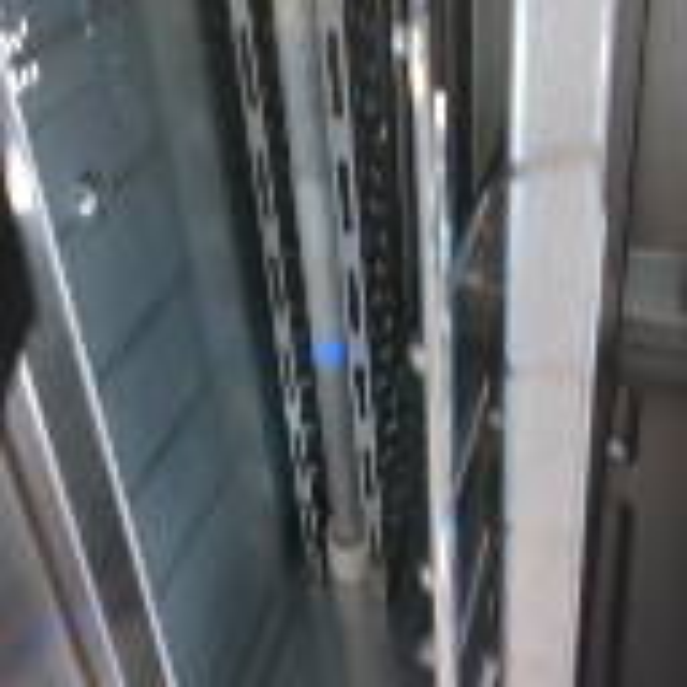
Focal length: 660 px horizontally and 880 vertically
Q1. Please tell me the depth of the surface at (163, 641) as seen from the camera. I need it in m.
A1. 0.16m

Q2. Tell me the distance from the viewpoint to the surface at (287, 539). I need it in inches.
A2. 9in

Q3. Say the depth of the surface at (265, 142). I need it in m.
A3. 0.18m

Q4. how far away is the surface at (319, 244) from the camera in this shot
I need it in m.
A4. 0.18m

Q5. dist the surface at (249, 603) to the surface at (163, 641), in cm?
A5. 5cm

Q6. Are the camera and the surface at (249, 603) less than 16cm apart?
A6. no

